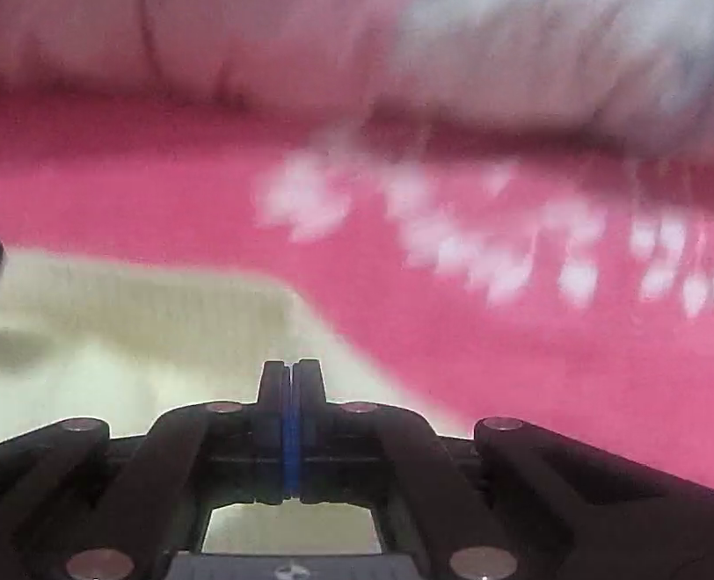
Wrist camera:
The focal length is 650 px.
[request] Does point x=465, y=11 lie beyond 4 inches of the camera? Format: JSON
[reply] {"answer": true}
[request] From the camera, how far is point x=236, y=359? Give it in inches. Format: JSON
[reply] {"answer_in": 7.1}
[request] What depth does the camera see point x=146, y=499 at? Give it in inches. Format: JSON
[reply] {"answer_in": 2.7}
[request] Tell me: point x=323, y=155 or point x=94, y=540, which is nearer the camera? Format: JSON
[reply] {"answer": "point x=94, y=540"}
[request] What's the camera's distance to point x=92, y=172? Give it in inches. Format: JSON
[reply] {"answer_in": 9.3}
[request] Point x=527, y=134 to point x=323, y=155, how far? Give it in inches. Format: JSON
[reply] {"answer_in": 3.1}
